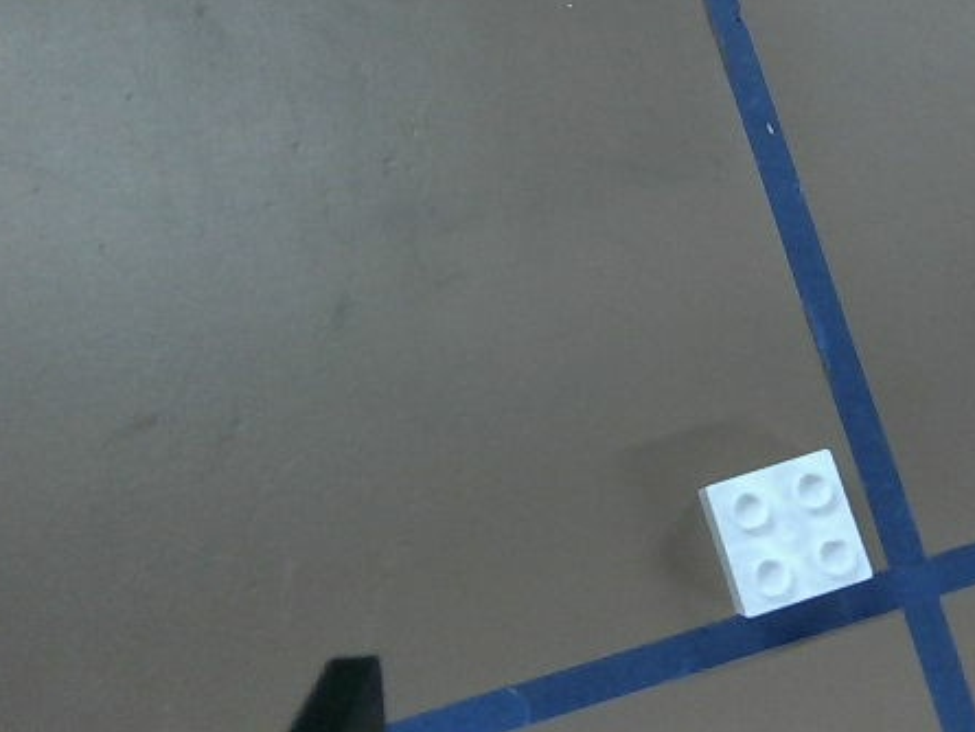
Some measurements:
(1) Estimate how far the block near [785, 529] sits to the left or right of the gripper tips. (Unit: millimetres) Digits only. Positive means right.
Solution: +29
(2) Distance from the jaw tips to the block near [785, 529] along the approach axis? (Unit: millimetres) Digits only.
Solution: 82
